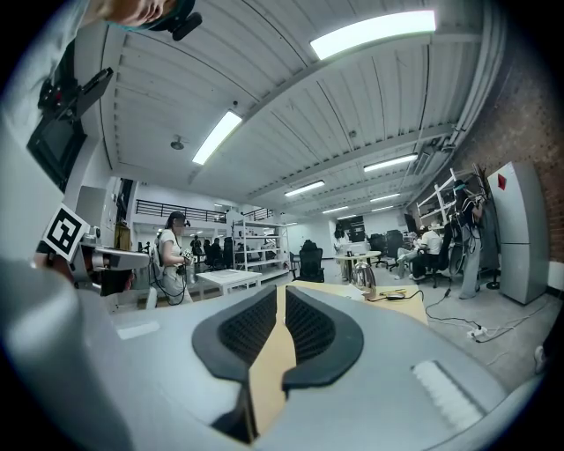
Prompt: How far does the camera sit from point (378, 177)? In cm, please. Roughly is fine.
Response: Approx. 355 cm.

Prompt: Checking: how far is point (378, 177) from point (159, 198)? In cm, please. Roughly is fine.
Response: Approx. 919 cm.

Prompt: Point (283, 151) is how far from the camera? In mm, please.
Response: Approx. 2438 mm.

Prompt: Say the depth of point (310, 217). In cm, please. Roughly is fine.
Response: Approx. 578 cm.

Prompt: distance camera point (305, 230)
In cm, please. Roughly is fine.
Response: Approx. 584 cm.

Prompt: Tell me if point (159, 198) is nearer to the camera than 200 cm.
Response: No.

